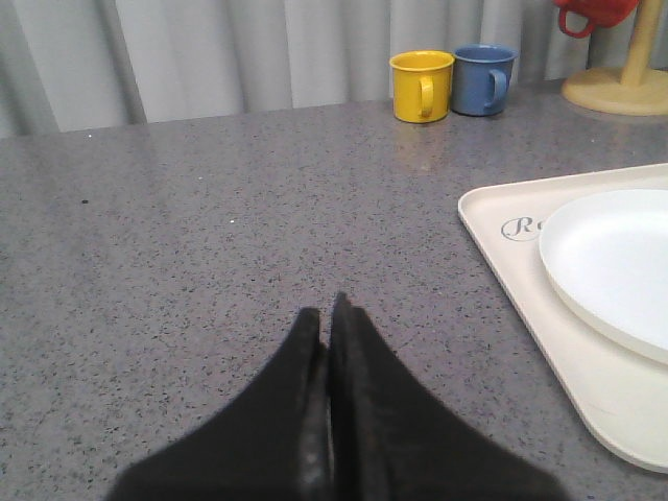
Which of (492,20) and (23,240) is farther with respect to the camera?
(492,20)

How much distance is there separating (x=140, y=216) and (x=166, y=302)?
0.14 m

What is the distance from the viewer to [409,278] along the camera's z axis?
0.38m

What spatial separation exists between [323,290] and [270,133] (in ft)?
1.06

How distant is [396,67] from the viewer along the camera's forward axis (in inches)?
24.01

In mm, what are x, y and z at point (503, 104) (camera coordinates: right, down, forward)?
(207, -150, 632)

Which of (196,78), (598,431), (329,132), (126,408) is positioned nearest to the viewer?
(598,431)

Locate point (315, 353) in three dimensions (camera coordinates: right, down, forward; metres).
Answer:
(-0.004, 0.025, 0.100)

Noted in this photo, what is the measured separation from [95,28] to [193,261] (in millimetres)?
393

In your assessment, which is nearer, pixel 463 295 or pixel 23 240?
pixel 463 295

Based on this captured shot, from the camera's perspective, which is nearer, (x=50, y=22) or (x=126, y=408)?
(x=126, y=408)

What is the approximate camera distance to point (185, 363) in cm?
32.6

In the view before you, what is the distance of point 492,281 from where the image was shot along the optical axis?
0.37m

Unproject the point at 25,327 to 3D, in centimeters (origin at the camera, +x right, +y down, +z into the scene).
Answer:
(-22.0, 7.1, 36.7)

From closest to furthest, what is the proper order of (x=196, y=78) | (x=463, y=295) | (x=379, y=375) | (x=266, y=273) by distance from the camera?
(x=379, y=375), (x=463, y=295), (x=266, y=273), (x=196, y=78)

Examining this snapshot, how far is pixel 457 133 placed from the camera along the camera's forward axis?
60.1 cm

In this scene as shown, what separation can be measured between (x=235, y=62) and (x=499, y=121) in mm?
347

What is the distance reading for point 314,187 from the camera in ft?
1.68

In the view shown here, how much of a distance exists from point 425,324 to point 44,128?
62.3cm

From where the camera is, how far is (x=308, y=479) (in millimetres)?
61

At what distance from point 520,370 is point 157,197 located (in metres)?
0.38

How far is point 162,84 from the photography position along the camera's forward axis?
67.6 centimetres

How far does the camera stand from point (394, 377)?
8.6 cm
